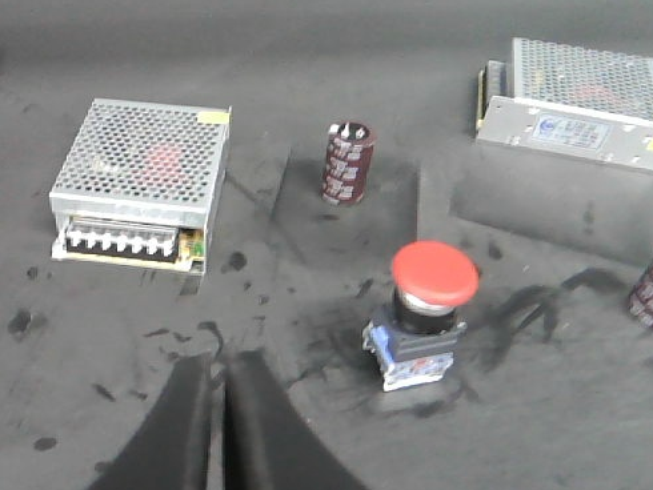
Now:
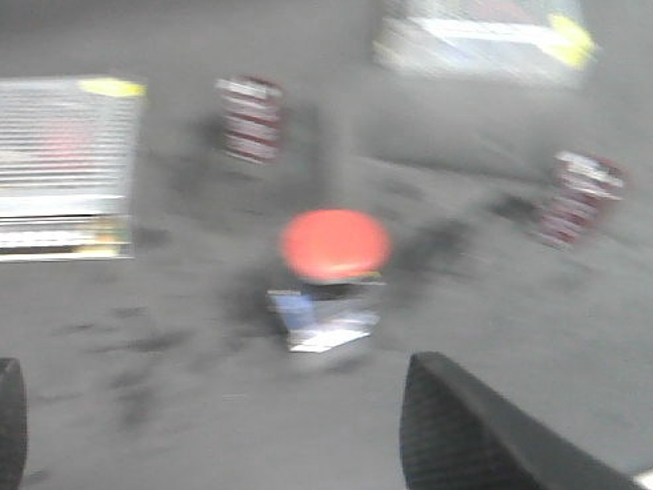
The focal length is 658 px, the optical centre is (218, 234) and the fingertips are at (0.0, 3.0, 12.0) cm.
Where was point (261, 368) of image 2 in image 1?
[333, 397]
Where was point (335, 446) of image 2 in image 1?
[405, 487]
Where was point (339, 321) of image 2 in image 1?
[420, 360]
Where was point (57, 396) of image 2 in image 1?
[125, 394]
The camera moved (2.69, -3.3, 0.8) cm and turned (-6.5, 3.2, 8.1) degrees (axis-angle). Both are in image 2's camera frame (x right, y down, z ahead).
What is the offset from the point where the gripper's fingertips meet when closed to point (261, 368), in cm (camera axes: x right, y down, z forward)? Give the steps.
Same point in image 1: (333, 397)
Lens distortion: small
Without the rotation = (333, 397) rotated by (6.5, -3.2, -8.1) degrees = (310, 304)
Parallax in y = 304 - 368 = -64 px
Pixels from centre = 304 - 234 = 70 px
Depth = (focal length · move down - pixels from centre · move ahead) / parallax = (658 · (-3.3) - 70 · 0.8) / (-64) = (-2171.4 - 56) / (-64) = -2227.4 / (-64) = 34.8 cm
Right of the camera = (x - centre x) · depth / focal length = (261 - 218) · 34.8 / 658 = 2.3 cm
Down from the camera = (y - centre y) · depth / focal length = (368 - 234) · 34.8 / 658 = 7.1 cm
Offset = (right, down, depth) - fingertips = (2.3, 7.1, 34.8) - (0.0, 3.0, 12.0) = (2.3, 4.1, 22.8) cm
Between the fingers? no
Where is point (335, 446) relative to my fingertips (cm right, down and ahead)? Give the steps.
Same point in image 1: (405, 487)
Lens distortion: small
Without the rotation = (405, 487) rotated by (6.5, -3.2, -8.1) degrees = (387, 377)
Parallax in y = 377 - 446 = -69 px
Pixels from centre = 377 - 234 = 143 px
Depth = (focal length · move down - pixels from centre · move ahead) / parallax = (658 · (-3.3) - 143 · 0.8) / (-69) = (-2171.4 - 114.4) / (-69) = -2285.8 / (-69) = 33.1 cm
Right of the camera = (x - centre x) · depth / focal length = (335 - 218) · 33.1 / 658 = 5.9 cm
Down from the camera = (y - centre y) · depth / focal length = (446 - 234) · 33.1 / 658 = 10.7 cm
Offset = (right, down, depth) - fingertips = (5.9, 10.7, 33.1) - (0.0, 3.0, 12.0) = (5.9, 7.7, 21.1) cm
Between the fingers? no
